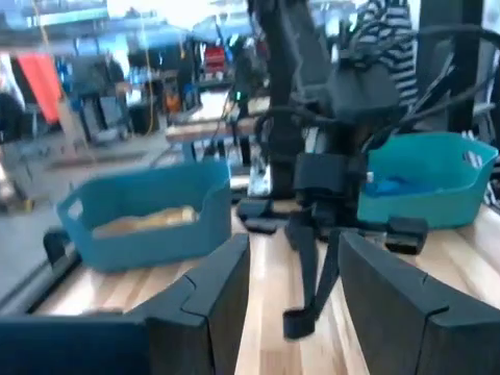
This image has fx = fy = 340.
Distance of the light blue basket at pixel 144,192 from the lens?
The depth is 66.4 cm.
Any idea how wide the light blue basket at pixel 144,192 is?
24.7 cm or so.
